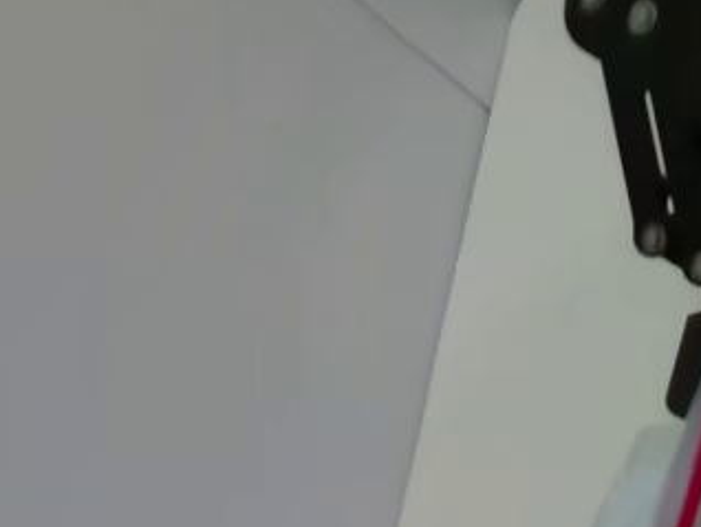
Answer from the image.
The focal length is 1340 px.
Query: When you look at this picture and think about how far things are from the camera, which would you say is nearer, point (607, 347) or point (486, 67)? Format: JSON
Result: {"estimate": "point (607, 347)"}
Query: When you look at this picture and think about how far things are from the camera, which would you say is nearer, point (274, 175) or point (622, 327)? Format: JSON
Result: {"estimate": "point (622, 327)"}
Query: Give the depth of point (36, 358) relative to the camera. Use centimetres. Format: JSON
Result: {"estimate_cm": 40.6}
